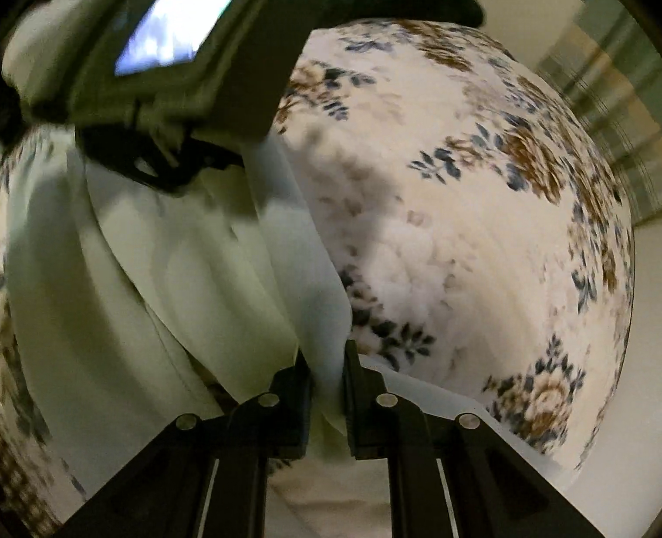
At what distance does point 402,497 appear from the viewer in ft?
0.125

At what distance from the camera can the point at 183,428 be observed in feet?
0.194

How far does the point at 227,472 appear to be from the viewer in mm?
45

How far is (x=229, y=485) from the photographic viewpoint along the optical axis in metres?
0.041

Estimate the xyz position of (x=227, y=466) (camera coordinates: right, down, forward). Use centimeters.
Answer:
(-2.4, 4.6, 4.7)

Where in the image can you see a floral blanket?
(481, 226)

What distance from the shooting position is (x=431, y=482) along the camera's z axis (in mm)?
41

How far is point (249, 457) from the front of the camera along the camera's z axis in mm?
52

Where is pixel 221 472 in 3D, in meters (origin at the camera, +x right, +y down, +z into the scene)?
(-0.025, 0.047, 0.045)

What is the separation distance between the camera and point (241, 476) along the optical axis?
4.5 centimetres

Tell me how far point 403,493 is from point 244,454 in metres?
0.039

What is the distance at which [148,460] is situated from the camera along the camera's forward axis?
43 millimetres
